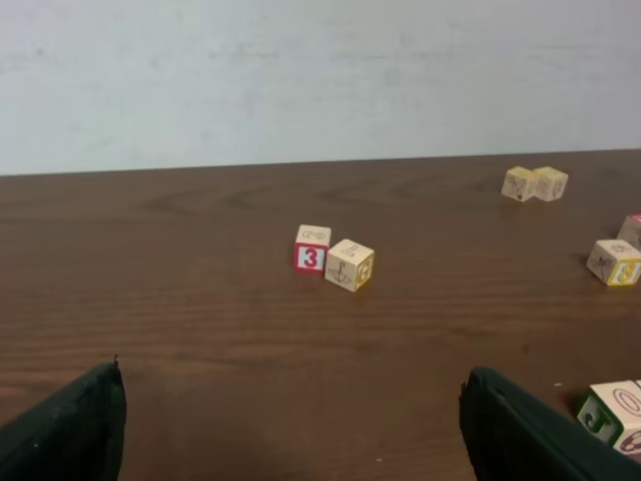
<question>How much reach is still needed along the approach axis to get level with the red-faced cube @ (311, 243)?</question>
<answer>28.5 centimetres</answer>
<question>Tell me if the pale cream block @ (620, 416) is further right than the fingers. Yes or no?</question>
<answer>Yes</answer>
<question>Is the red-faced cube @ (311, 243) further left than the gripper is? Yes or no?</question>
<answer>No</answer>
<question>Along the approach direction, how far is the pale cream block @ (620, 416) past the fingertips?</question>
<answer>11.5 centimetres</answer>
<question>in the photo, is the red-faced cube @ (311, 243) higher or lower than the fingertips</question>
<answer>Higher</answer>
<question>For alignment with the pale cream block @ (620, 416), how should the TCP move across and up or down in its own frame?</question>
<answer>18.5 centimetres to the right / 13.9 centimetres down</answer>
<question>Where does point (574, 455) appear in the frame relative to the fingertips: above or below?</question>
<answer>Below</answer>
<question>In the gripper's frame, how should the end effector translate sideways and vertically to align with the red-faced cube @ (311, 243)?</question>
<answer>1.5 centimetres to the right / 12.0 centimetres down</answer>
